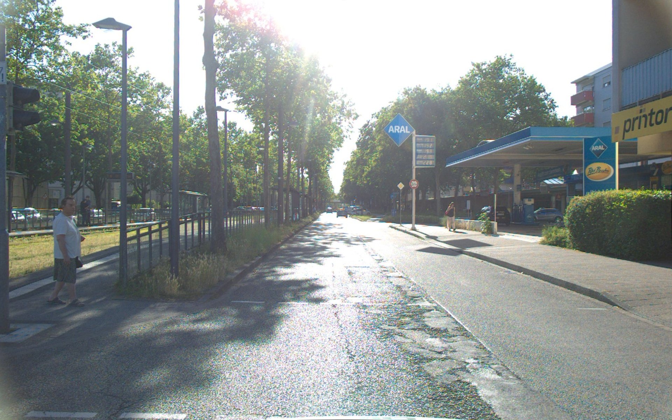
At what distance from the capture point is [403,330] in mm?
7234

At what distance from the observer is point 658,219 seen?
15.1 meters

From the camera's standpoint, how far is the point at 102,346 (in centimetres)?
603

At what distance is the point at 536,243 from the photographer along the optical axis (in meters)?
22.2

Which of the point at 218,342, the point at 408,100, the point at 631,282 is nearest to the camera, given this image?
the point at 218,342

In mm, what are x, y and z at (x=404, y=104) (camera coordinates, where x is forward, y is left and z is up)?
(76884, -8616, 13292)

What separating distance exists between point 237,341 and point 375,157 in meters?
73.1

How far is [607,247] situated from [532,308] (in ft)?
31.6

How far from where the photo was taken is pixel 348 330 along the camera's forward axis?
708 centimetres

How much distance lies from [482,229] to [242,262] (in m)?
21.9

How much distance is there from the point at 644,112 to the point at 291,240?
602 inches

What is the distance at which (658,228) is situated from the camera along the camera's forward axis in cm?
1512

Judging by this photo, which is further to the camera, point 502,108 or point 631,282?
point 502,108

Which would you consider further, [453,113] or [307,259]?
[453,113]

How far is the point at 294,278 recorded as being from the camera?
12.1 metres

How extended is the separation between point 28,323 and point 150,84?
3640 cm

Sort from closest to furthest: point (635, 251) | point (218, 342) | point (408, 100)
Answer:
point (218, 342) < point (635, 251) < point (408, 100)

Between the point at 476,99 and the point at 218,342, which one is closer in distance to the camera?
the point at 218,342

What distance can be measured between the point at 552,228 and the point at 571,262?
7.51 meters

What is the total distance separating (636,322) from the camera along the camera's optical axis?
7989 millimetres

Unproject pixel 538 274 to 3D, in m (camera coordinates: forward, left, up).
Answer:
(13.19, -4.59, -1.51)

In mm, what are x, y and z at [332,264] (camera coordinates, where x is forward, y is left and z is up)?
(15152, 237, -1483)

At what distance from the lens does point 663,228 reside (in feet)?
49.6
